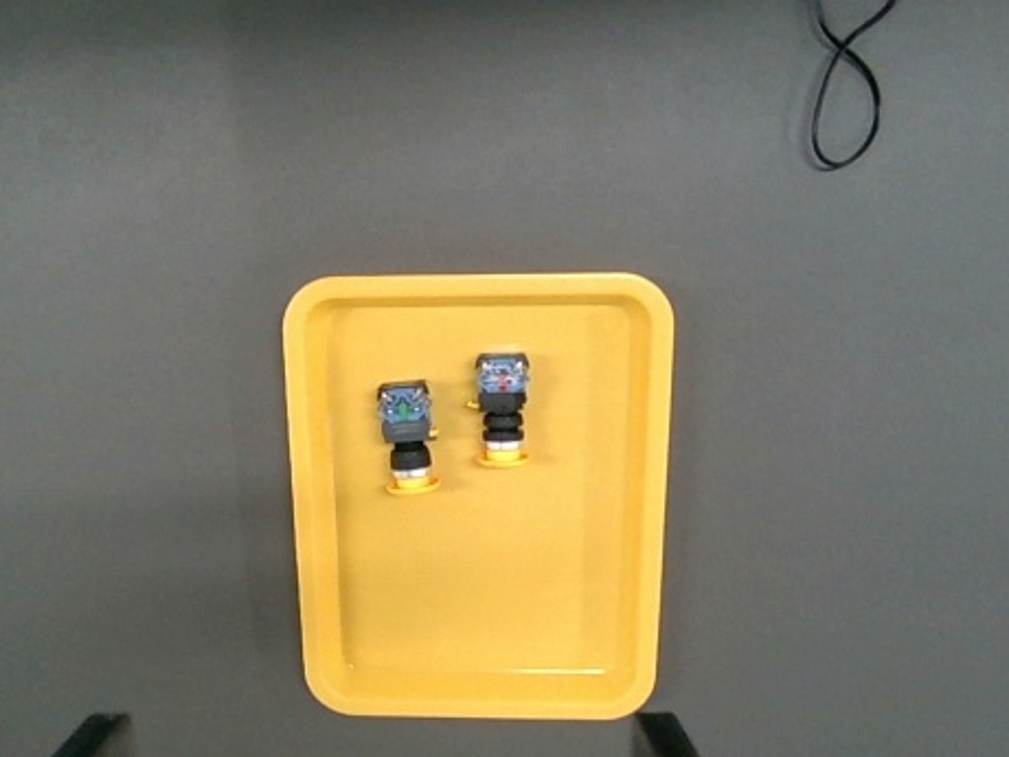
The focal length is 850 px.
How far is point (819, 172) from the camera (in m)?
0.562
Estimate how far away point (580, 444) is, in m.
0.620
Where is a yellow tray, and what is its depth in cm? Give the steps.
Pixel: (496, 595)
Edges: (478, 275), (478, 716)
Size in the image = 716 − 275 = 441 px
Real size ≈ 33.4 cm
Depth = focal length × real size ÷ size in the image = 850 × 33.4 ÷ 441 = 64.4 cm
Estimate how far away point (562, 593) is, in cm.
64.9
